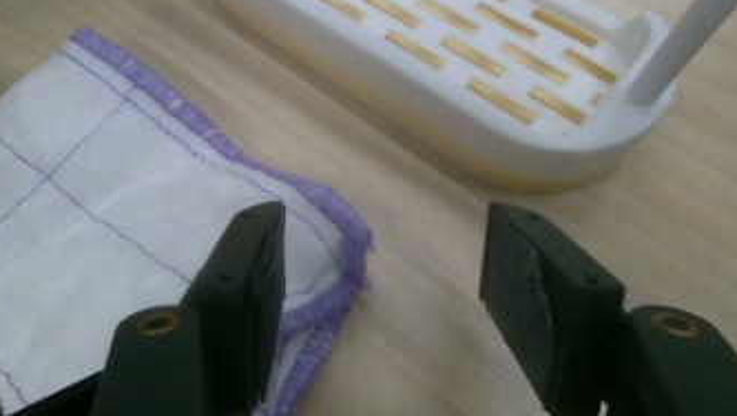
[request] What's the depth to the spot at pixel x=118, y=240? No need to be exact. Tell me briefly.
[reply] About 5 inches.
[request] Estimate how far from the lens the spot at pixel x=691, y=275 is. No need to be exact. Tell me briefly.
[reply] Close to 5 inches.
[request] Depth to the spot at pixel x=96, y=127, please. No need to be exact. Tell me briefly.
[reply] 6 inches.
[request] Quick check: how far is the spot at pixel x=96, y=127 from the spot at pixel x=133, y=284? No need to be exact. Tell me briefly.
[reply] 2 inches
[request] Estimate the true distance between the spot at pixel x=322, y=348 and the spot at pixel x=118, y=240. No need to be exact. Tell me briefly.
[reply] approx 3 inches
